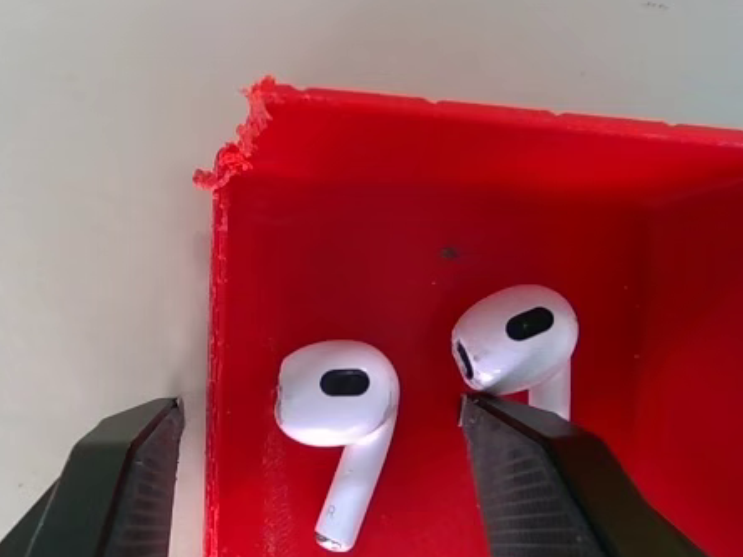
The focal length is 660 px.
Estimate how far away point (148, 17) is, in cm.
11.0
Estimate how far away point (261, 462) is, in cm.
11.3
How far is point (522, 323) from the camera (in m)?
0.10
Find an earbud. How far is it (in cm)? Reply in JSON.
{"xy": [512, 340], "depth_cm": 10.2}
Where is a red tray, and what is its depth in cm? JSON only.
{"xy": [372, 214], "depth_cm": 11.0}
